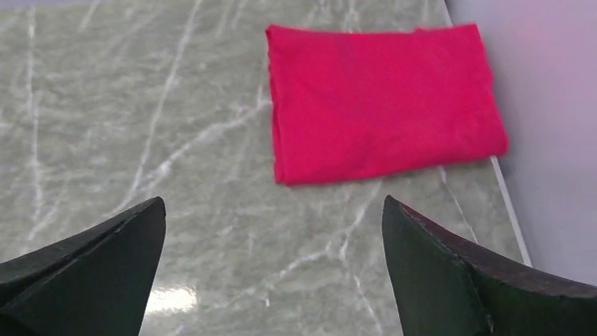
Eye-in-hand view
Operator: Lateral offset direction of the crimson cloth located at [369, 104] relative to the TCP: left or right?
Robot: right
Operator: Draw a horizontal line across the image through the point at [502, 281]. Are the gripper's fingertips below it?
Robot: no
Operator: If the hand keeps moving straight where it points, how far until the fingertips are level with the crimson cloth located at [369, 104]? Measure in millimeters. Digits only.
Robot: 242
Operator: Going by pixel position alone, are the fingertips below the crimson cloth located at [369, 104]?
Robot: yes
